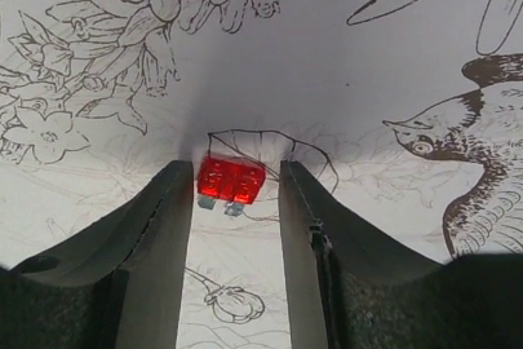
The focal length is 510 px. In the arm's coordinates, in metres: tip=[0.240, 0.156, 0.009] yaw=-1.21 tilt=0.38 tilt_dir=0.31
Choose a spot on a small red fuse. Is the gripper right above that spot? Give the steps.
Small red fuse: at (229, 179)
Spot straight below the gripper: (223, 172)
Error right in the image: about 0.001 m
Error up in the image: about -0.003 m
Image right, in the arm's axes = (cos(yaw), sin(yaw)) = (cos(-1.21), sin(-1.21)) = (0.353, -0.936)
Image up, in the arm's axes = (-sin(yaw), cos(yaw)) = (0.936, 0.353)
Move = error right * image right + error up * image up = 0.001 * (0.353, -0.936) + (-0.003) * (0.936, 0.353) = (-0.002, -0.002) m
Target = tip + move = (0.240, 0.156) + (-0.002, -0.002) = (0.238, 0.154) m
Length of the move = sqrt((-0.002)^2 + (-0.002)^2) = 0.003 m
Lined up (within 0.02 m)? 0.003 < 0.02, so yes
